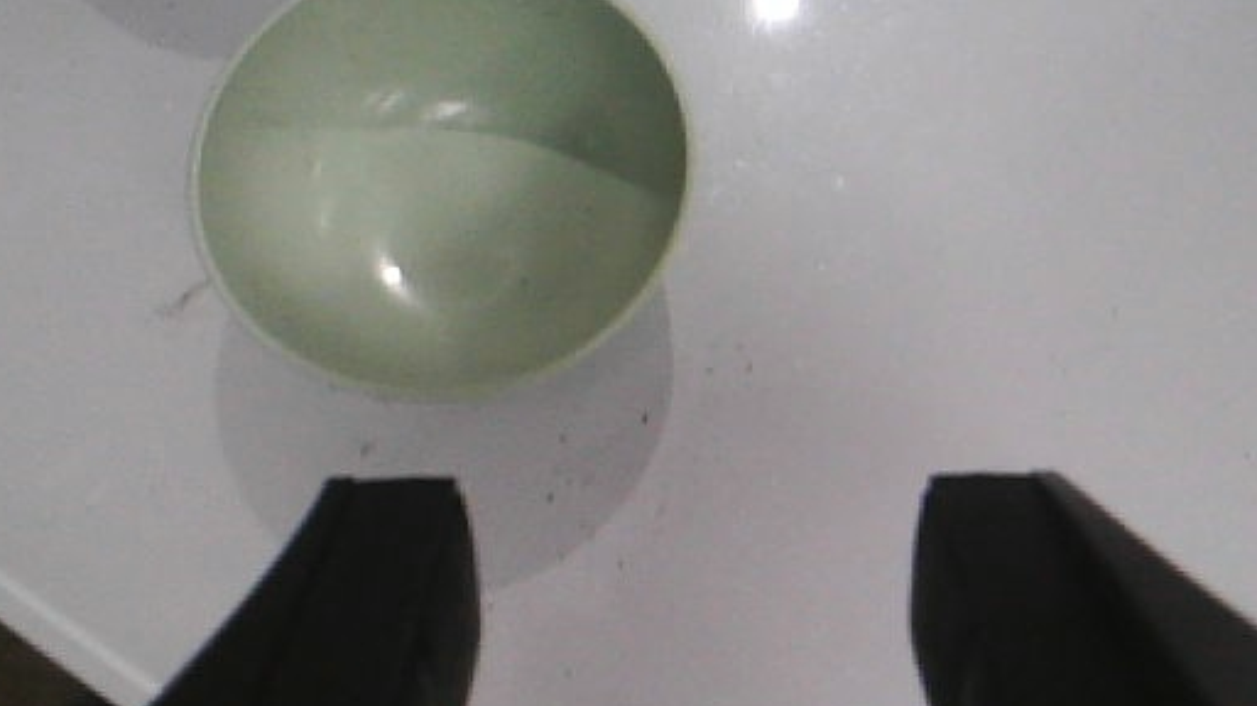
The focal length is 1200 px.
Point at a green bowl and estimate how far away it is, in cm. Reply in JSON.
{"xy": [437, 182], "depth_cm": 37.9}
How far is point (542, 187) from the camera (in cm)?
37.8
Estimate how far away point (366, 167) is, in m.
0.378
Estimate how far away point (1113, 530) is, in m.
0.097
